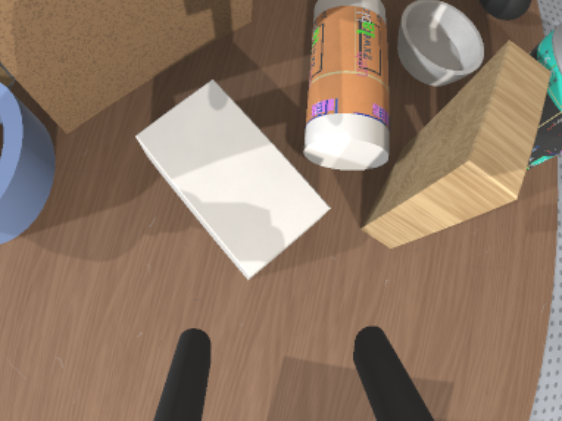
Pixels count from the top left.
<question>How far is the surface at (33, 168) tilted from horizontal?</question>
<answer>around 90°</answer>
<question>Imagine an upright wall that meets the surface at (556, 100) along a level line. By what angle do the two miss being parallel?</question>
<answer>around 0°</answer>
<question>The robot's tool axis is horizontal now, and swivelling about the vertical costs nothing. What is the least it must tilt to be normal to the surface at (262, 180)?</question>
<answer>around 90°</answer>
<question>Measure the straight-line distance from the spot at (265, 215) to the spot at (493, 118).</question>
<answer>around 12.1 cm</answer>
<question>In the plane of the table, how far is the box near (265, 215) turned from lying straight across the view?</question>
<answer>around 49°</answer>
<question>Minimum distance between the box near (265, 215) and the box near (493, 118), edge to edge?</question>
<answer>around 2.7 cm</answer>
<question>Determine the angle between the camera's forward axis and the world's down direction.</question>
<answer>around 14°</answer>
